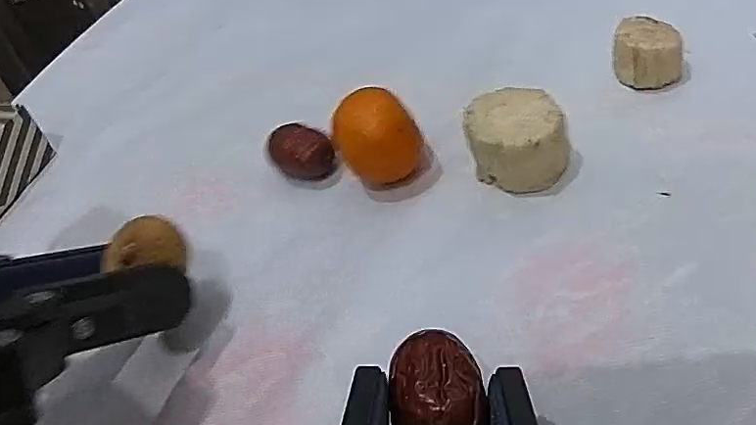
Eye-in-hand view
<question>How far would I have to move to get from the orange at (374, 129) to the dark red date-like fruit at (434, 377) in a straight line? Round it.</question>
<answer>Measured in 3D, the distance from the orange at (374, 129) to the dark red date-like fruit at (434, 377) is 0.09 meters.</answer>
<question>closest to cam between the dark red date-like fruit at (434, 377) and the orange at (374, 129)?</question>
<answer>Of the dark red date-like fruit at (434, 377) and the orange at (374, 129), the camera is closer to the dark red date-like fruit.</answer>
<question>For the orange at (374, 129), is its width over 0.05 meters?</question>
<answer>No.</answer>
